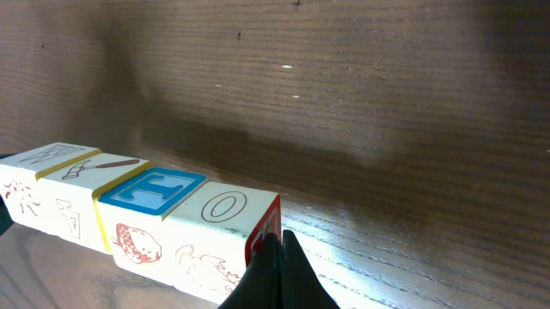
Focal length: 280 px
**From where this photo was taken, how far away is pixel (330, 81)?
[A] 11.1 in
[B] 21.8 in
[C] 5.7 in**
[C] 5.7 in

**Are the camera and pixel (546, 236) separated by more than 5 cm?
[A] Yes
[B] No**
[A] Yes

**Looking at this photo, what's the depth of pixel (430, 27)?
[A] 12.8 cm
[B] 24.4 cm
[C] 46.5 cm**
[A] 12.8 cm

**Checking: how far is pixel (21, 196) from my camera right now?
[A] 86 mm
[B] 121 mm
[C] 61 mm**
[B] 121 mm

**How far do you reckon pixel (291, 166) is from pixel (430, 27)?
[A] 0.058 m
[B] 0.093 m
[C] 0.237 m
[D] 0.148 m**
[B] 0.093 m

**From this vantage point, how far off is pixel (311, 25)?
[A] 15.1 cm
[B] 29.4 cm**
[A] 15.1 cm

